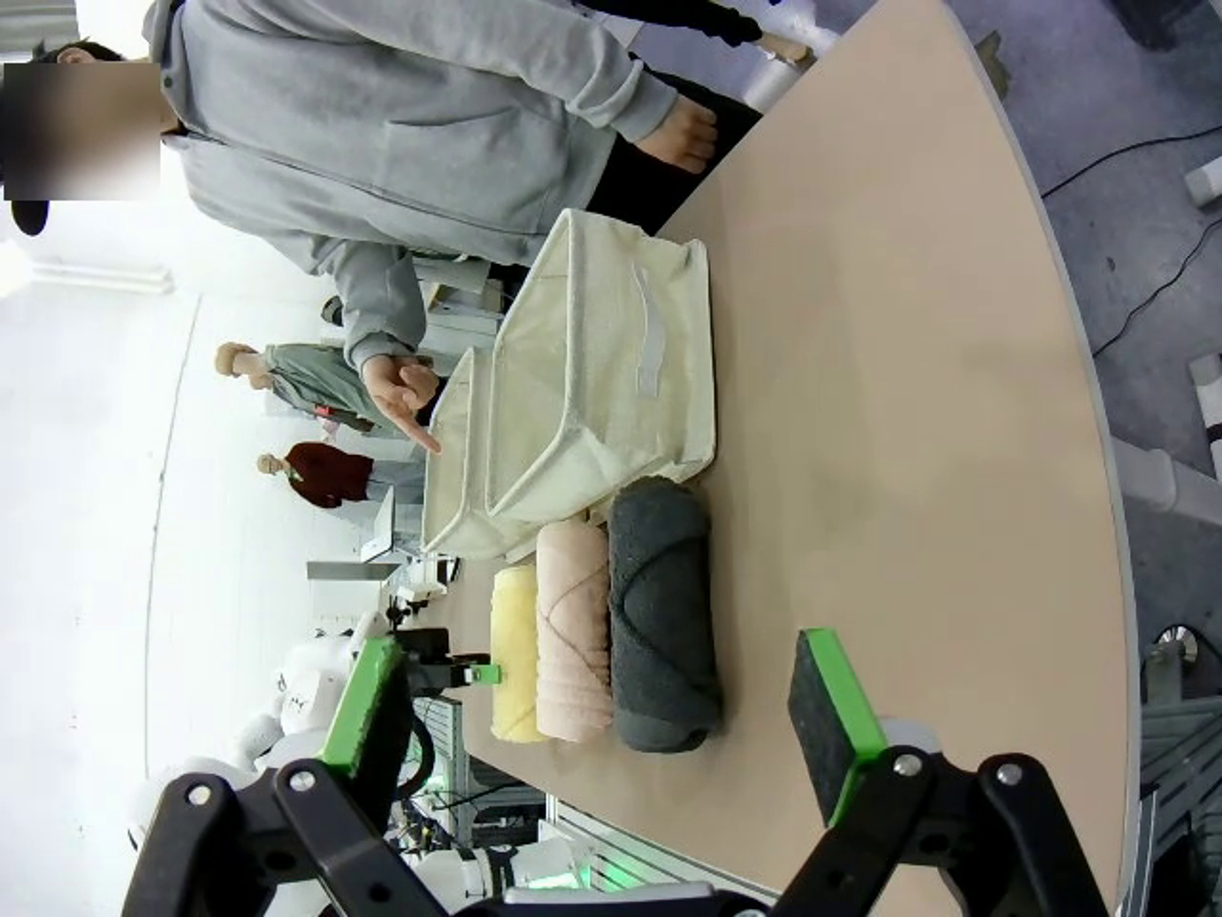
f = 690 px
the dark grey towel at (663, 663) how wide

roughly 73 mm

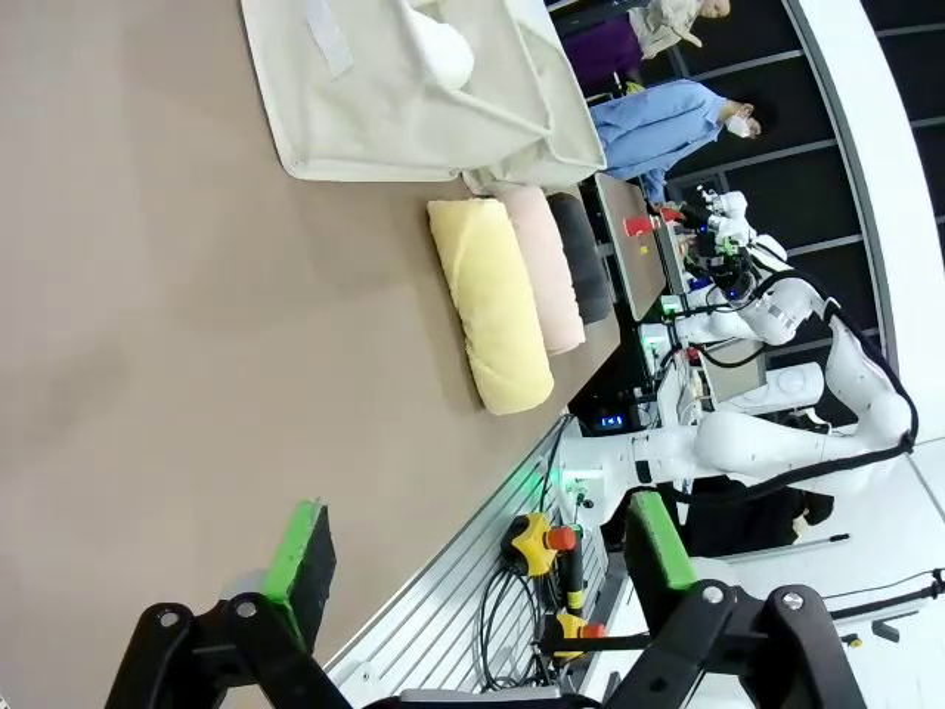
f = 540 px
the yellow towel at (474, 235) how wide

roughly 74 mm

